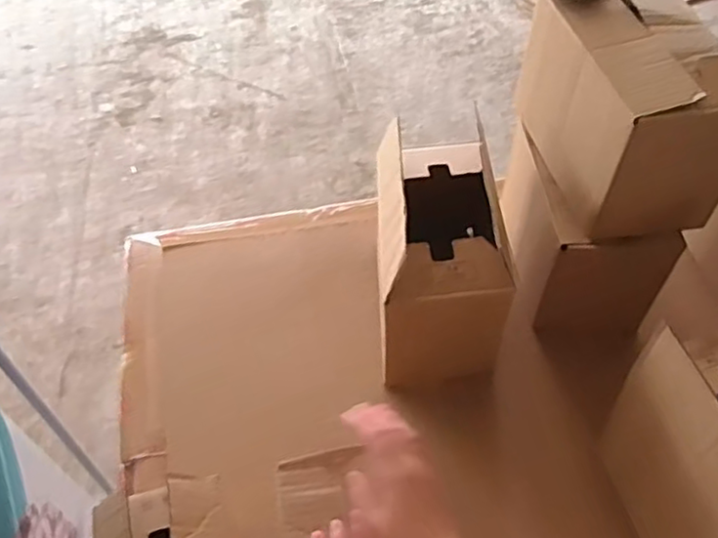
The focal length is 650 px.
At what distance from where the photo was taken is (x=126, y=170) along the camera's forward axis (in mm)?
2306

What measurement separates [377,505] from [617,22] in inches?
20.12

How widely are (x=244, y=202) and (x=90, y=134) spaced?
0.761 metres

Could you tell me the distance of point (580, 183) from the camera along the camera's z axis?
0.692 metres

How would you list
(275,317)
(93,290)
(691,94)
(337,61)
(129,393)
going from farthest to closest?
1. (337,61)
2. (93,290)
3. (275,317)
4. (129,393)
5. (691,94)

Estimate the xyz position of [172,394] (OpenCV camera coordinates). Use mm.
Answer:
(-213, 146, 748)

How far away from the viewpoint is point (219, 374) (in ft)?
2.562

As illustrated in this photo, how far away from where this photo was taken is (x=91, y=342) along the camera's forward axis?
1.796 meters

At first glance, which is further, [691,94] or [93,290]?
[93,290]

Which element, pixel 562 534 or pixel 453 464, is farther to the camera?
pixel 453 464

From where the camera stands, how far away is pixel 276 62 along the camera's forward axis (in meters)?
2.707

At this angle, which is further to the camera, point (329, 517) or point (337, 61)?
point (337, 61)

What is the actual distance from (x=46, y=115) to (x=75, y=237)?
72.3 cm

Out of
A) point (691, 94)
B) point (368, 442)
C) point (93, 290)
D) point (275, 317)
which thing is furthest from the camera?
point (93, 290)

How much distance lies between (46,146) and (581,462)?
91.80 inches

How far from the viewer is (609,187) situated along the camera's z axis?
0.641m

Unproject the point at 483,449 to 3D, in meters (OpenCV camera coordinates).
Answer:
(0.134, 0.195, 0.688)

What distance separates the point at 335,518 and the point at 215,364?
318mm

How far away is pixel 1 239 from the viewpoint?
6.794 feet

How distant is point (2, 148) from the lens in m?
2.408

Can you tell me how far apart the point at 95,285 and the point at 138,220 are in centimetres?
27.2

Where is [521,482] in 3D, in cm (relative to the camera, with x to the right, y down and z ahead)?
(16.5, 21.8, 64.7)

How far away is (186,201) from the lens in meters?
2.180
